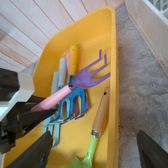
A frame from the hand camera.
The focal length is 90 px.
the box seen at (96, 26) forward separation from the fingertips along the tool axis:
23.5 cm
